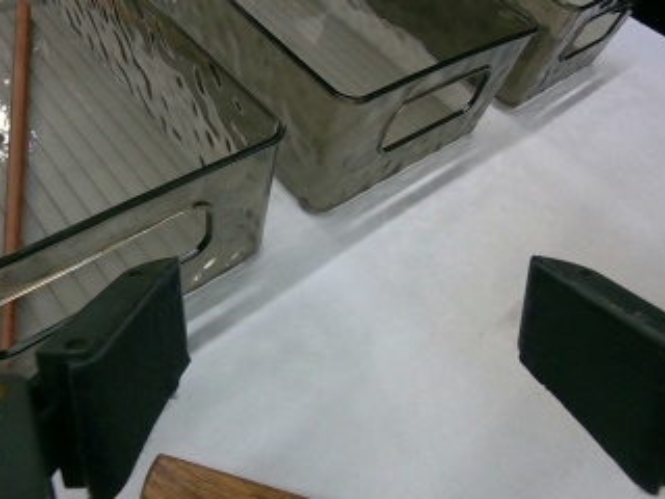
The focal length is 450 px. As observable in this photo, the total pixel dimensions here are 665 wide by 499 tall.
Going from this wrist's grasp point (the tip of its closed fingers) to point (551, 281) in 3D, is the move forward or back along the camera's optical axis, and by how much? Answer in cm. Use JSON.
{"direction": "back", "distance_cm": 2.6}

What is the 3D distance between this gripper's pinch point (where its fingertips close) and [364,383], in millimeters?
97

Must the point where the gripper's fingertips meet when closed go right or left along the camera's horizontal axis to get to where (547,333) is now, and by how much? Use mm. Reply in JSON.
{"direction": "right", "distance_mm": 37}

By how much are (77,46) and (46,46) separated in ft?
0.06

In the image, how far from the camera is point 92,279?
0.19m

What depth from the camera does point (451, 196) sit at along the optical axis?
27.4 centimetres

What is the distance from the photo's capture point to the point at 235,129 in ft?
0.62

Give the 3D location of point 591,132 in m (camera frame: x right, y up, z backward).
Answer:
(0.196, 0.089, -0.348)

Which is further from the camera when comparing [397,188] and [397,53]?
[397,53]

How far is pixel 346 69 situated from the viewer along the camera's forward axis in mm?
323

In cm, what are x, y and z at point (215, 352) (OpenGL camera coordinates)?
(-5.0, -4.4, -18.9)

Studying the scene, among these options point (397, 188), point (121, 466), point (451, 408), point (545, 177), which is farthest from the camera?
point (545, 177)

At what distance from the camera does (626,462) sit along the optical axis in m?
0.07

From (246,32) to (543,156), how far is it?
8.62 inches

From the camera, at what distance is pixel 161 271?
0.09m

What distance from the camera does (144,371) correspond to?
0.08 metres

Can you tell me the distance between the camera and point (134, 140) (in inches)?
9.53

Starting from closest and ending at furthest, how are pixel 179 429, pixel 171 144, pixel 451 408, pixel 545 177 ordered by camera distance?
pixel 179 429 < pixel 451 408 < pixel 171 144 < pixel 545 177

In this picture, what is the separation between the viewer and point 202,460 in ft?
0.54

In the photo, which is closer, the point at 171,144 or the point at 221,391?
the point at 221,391

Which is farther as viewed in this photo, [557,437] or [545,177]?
[545,177]

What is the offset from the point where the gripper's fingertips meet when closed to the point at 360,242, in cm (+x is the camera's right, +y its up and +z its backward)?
(0.9, 1.1, -12.5)

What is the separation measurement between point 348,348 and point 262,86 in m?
0.13

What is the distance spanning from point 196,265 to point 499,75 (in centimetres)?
20.6

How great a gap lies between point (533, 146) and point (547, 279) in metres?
0.26

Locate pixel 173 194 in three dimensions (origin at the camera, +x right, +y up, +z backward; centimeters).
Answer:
(-5.0, 1.7, -14.0)
